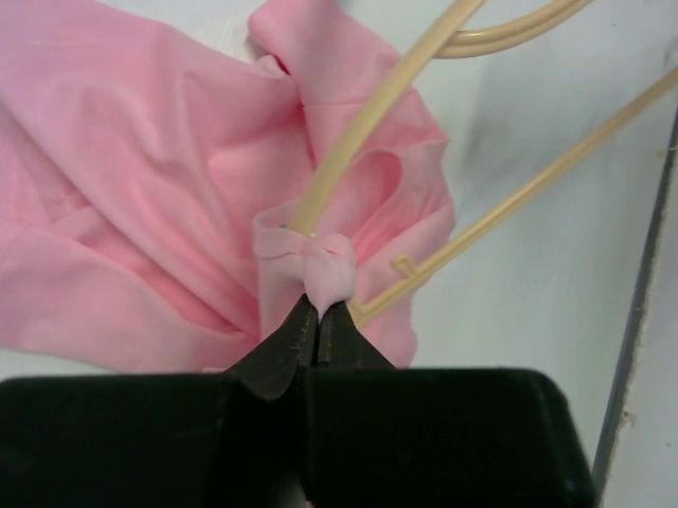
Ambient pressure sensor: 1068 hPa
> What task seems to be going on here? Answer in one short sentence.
The gripper seems to be putting a pink garment on a hanger or taking it off.
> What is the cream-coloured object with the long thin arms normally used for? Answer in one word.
Hanging
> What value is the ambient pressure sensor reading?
1068 hPa
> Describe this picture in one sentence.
A black gripper pinches a piece of pink fabric next to a cream-coloured hanger, above a white surface.
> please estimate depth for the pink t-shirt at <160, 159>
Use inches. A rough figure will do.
approximately 11 inches
